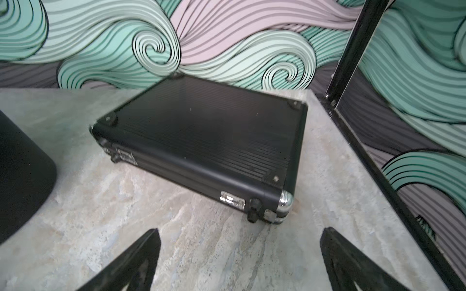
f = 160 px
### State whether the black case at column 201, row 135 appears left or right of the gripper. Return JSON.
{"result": "left"}

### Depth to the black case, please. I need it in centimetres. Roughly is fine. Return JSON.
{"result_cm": 24}

